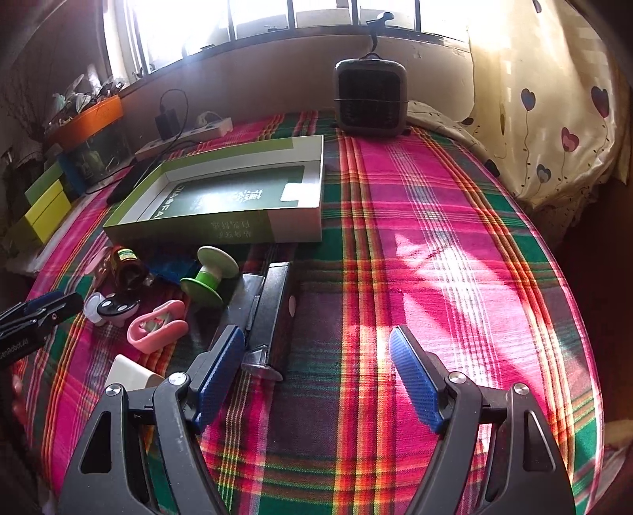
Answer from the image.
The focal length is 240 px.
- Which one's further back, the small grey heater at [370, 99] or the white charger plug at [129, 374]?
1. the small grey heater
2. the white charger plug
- 1
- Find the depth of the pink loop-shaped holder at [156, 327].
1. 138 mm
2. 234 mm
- 1
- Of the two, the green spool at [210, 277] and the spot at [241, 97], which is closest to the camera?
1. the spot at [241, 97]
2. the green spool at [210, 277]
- 2
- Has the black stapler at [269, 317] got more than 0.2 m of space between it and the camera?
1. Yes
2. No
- 2
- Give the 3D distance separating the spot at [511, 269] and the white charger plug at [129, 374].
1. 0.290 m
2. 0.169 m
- 1
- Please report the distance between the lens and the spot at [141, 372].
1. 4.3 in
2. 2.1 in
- 1
